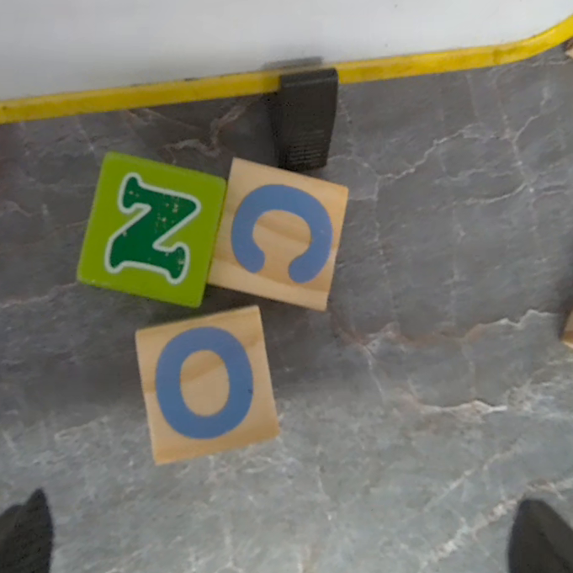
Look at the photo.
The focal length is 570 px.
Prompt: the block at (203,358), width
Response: 2.9 cm

